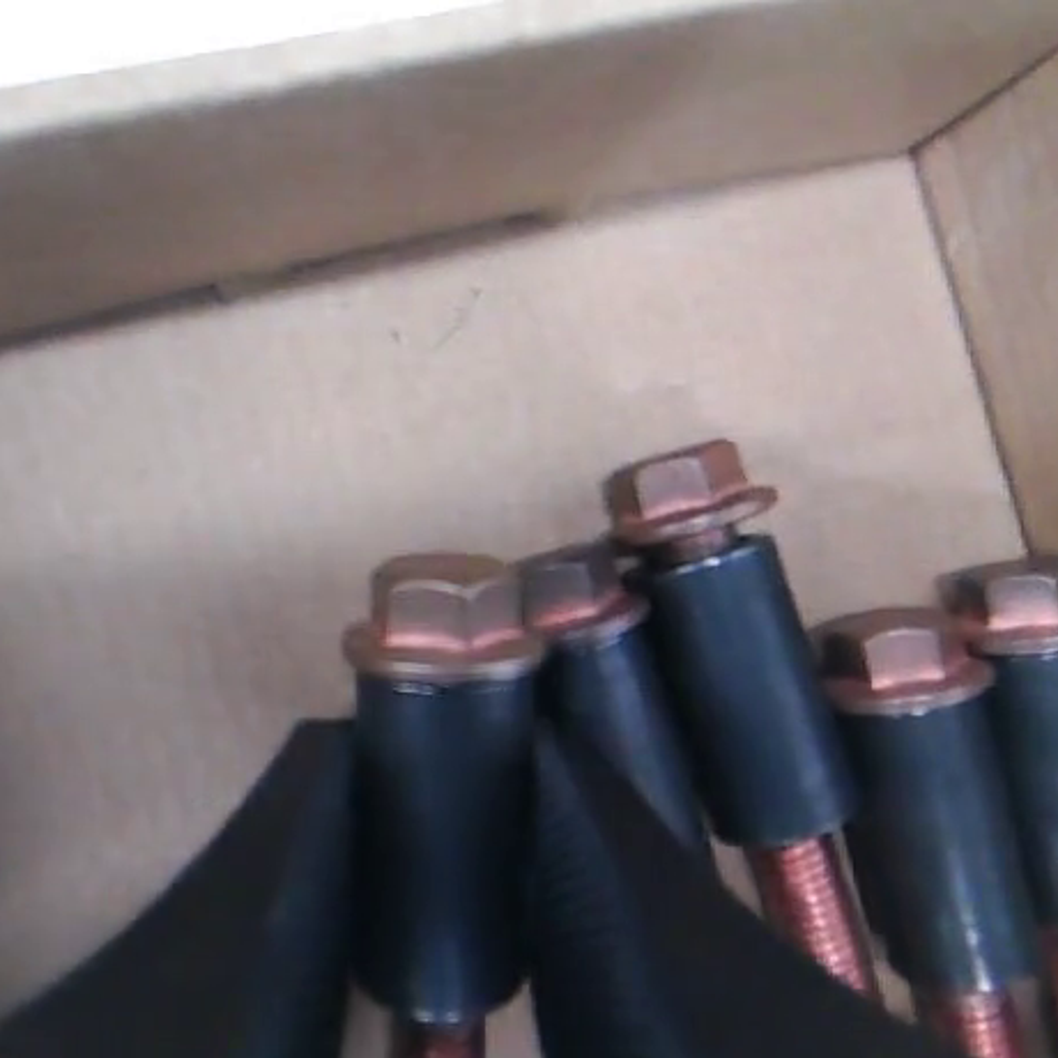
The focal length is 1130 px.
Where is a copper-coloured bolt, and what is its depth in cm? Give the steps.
Position in the image: (677, 504)
Endpoints: (677, 452), (705, 554)
Size in pixels = √((705 - 677)² + (554 - 452)²) = 106 px
Real size ≈ 1.2 cm
Depth = focal length · real size / size in pixels = 1130 · 1.2 / 106 = 12.8 cm
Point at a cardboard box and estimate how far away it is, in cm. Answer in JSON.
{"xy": [86, 378], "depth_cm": 13.8}
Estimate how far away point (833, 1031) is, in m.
0.065
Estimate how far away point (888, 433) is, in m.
0.161
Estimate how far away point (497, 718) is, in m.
0.106
